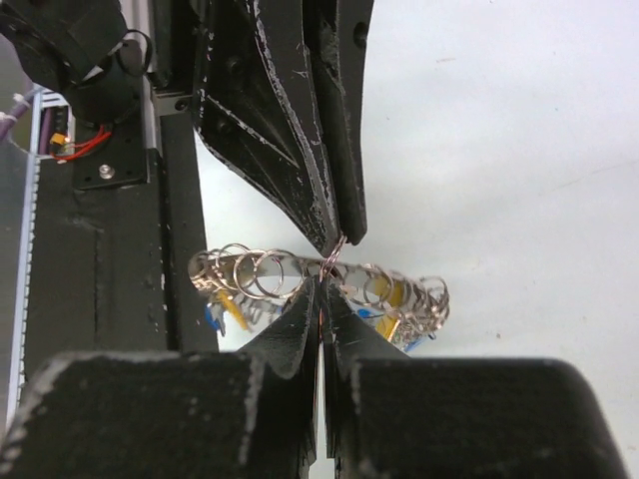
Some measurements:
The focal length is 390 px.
**For this image, determine the depth of the small screw near (107, 172).**
~39.2cm.

**How far should the hand move laterally to line up with the small screw near (107, 172)?**
Left: 21.9cm.

